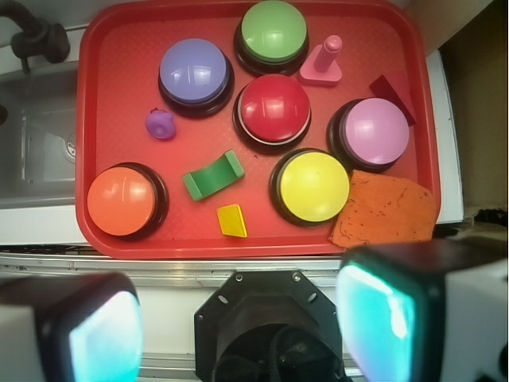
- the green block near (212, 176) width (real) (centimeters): 3
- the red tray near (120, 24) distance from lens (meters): 0.30
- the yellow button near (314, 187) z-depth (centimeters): 26
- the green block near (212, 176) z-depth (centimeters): 29
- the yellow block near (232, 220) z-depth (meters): 0.26
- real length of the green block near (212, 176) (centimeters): 6
